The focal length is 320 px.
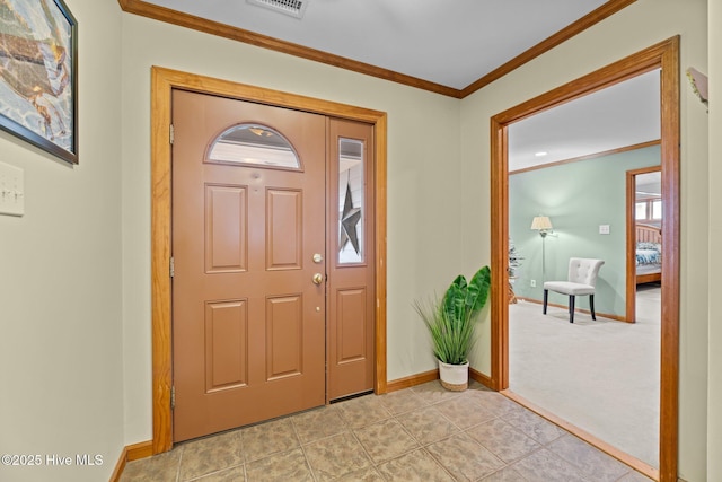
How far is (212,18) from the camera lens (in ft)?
6.06

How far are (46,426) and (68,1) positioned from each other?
141cm

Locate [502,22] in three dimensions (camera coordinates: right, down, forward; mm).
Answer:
(835, -1291, 1888)

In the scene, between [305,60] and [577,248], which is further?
[577,248]

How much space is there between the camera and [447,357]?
2.54m

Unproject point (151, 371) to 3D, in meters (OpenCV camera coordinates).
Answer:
(-1.15, 0.72, 1.76)

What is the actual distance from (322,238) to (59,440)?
1.54 m

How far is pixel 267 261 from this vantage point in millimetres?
2068

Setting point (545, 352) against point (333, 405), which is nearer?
point (333, 405)

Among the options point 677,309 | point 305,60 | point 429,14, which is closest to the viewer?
point 677,309

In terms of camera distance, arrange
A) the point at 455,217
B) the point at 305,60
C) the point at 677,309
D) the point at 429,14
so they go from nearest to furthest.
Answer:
the point at 677,309
the point at 429,14
the point at 305,60
the point at 455,217

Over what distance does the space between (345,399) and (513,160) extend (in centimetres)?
469

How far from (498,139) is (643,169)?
3.31 m

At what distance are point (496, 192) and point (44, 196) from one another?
2.51 meters

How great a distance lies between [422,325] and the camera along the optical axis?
2.61 m

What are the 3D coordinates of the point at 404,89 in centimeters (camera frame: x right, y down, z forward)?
(34, -119, 251)

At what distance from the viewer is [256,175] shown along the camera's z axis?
2.02m

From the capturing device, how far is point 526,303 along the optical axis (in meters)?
5.80

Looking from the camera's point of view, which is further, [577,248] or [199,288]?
[577,248]

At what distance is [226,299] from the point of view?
1.96 m

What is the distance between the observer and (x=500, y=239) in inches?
97.5

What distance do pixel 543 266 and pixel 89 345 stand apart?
20.3ft

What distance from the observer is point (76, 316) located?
116 cm
